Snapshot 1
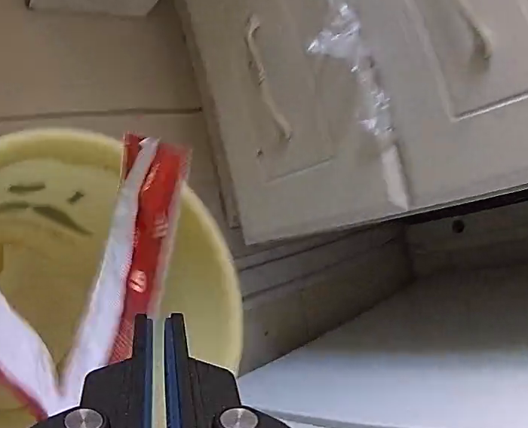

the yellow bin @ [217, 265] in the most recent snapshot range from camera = 296 mm
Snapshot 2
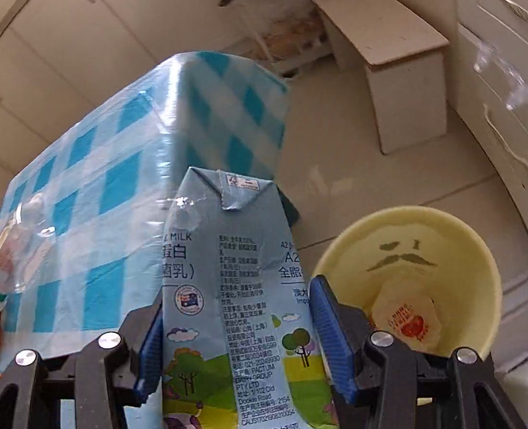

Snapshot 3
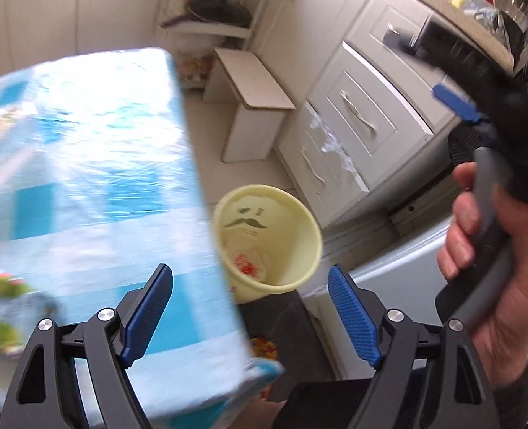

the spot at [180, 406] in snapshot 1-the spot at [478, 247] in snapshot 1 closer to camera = the spot at [180, 406] in snapshot 1
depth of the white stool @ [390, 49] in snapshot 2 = 423 mm
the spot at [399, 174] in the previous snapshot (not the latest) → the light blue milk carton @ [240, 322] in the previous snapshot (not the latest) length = 599 mm
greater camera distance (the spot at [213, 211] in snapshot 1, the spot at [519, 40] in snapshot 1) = the spot at [213, 211] in snapshot 1
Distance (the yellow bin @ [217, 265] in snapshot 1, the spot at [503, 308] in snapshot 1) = 470 mm
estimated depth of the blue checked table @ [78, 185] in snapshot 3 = 171 mm
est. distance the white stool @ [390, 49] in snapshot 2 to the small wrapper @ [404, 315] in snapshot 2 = 452 mm
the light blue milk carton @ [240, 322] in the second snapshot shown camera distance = 100 mm
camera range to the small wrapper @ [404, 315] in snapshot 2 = 438 mm
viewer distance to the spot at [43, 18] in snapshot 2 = 672 mm
